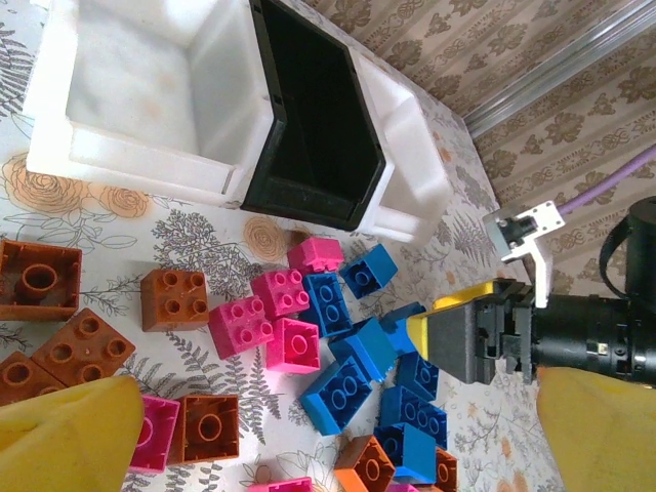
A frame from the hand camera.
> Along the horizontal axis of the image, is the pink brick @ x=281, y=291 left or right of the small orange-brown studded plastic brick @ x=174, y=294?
right
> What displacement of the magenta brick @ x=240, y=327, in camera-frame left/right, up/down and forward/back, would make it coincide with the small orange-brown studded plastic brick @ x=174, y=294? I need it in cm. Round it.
3 centimeters to the left / 2 centimeters up / 2 centimeters back
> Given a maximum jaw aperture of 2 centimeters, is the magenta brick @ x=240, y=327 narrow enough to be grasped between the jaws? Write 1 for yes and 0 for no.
0
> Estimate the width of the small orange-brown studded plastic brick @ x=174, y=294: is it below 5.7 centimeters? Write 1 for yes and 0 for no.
1
